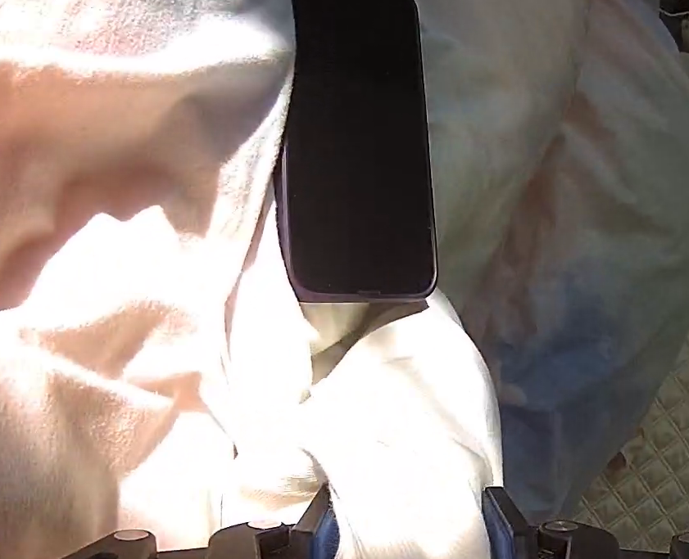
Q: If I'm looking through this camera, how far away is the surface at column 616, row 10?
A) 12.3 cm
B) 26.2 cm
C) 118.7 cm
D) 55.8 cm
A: D
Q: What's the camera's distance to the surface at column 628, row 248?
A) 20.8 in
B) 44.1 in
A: A
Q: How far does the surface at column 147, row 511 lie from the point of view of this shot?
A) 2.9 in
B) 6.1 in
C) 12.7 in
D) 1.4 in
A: B
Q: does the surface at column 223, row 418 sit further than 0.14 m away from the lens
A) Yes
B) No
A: A
